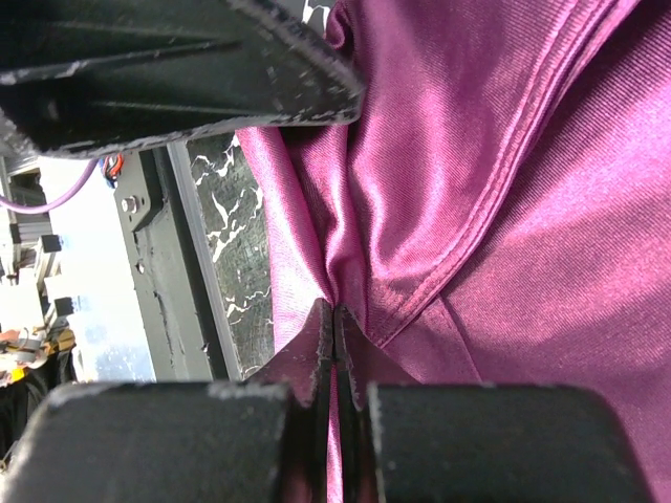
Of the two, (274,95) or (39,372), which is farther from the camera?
(39,372)

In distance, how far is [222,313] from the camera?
0.829ft

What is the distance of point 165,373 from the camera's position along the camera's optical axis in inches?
13.34

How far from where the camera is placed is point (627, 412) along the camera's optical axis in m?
0.10

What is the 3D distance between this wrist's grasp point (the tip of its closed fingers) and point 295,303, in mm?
15

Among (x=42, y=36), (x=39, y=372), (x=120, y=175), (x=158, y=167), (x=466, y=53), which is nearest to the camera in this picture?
(x=42, y=36)

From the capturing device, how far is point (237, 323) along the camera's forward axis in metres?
0.24

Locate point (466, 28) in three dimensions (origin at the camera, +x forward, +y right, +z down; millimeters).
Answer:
(105, 33, -59)

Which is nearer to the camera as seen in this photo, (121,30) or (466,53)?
(121,30)

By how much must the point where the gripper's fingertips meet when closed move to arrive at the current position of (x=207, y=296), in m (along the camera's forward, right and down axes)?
(0.133, -0.090, 0.008)

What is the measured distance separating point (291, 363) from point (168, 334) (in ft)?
0.87

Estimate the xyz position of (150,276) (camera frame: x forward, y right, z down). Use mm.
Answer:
(329, -152, 16)

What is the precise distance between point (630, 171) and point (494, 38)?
0.04m

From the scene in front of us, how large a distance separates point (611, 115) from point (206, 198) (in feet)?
0.69

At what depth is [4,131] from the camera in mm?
89

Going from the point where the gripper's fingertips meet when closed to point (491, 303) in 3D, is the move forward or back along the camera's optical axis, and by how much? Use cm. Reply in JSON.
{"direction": "back", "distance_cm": 3.2}

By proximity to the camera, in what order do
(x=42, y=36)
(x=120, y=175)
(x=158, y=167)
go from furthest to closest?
(x=120, y=175), (x=158, y=167), (x=42, y=36)

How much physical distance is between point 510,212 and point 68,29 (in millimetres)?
110

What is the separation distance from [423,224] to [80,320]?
2.180 ft

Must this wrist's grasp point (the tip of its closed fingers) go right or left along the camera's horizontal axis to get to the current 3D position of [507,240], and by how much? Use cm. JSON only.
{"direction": "right", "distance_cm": 4.7}

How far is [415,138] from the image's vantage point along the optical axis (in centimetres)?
12.2

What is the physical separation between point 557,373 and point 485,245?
0.04 m

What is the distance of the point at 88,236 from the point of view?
495 mm

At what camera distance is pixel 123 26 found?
0.08 m

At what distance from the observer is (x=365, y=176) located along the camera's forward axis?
13.1 cm

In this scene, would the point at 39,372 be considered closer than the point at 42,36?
No

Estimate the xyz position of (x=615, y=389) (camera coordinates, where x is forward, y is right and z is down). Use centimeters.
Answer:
(9.6, 6.6, 3.2)
